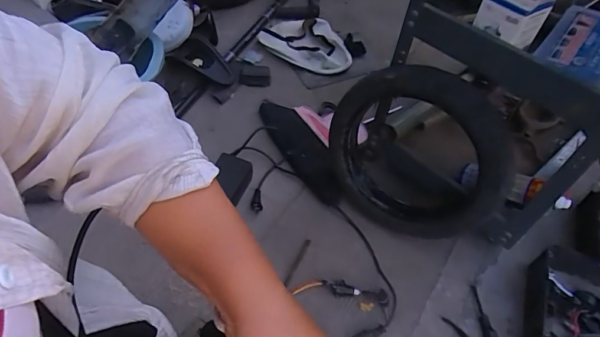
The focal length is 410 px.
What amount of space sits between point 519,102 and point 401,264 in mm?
546

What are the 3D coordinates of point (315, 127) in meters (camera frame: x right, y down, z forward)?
(0.037, -0.104, 1.049)

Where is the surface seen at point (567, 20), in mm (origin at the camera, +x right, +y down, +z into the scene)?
(437, -243, 710)

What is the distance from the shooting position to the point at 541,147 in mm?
1039

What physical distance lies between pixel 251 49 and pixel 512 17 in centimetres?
80.5

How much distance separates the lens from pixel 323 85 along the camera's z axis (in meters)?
1.24

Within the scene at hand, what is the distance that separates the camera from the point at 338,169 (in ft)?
3.10

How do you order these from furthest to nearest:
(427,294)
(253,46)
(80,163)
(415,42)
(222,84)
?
(253,46)
(222,84)
(427,294)
(415,42)
(80,163)

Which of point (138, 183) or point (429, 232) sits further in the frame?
point (429, 232)

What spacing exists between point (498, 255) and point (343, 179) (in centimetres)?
37.3

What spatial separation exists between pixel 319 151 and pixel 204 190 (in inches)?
28.44

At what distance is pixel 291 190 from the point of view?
95.2 centimetres

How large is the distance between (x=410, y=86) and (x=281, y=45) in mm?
638

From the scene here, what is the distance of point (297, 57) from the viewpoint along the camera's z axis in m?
1.27

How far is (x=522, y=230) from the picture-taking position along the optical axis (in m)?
0.80

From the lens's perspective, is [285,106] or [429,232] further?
[285,106]

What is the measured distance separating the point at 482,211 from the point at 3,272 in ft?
2.50

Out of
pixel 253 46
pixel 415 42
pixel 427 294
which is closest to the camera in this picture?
pixel 415 42

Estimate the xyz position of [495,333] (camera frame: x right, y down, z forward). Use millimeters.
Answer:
(348, 295, 785)

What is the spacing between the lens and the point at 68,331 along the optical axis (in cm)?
34.0

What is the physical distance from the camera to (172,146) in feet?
0.95

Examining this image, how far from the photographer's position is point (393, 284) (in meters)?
0.85

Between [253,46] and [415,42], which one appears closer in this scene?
[415,42]
